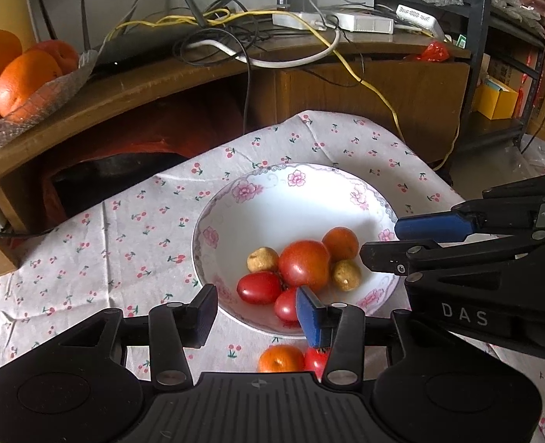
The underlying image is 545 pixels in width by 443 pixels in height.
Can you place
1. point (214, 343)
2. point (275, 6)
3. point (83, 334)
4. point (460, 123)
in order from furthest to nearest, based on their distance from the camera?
point (460, 123) → point (275, 6) → point (214, 343) → point (83, 334)

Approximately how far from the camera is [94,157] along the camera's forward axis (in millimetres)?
334

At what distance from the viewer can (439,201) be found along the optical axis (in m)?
0.298

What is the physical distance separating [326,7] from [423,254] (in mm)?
593

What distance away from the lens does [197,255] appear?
23.1 cm

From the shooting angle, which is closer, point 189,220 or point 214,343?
point 214,343

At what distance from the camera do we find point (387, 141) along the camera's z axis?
366 mm

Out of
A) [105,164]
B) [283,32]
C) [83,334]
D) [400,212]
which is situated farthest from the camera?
[283,32]

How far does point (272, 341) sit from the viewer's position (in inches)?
8.44

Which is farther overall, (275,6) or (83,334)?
(275,6)

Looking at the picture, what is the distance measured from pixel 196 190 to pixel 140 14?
45.0 cm

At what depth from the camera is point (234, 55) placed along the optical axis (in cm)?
28.4

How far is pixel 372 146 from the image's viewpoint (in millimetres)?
363

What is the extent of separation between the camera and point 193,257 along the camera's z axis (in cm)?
22.7

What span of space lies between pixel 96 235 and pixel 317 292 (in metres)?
0.255

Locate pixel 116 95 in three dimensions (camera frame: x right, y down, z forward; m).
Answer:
(-0.161, -0.132, 0.250)

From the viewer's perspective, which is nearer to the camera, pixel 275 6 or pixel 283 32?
pixel 283 32

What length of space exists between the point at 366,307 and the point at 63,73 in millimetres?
394

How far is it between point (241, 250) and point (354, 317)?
0.585ft

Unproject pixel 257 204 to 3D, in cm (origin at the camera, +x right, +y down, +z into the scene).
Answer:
(-1.5, -1.8, 29.3)

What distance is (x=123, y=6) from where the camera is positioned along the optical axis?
42.3 cm

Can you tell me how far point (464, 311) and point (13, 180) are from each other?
449 mm

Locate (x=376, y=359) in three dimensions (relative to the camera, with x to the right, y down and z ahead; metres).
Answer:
(0.081, 0.105, 0.196)
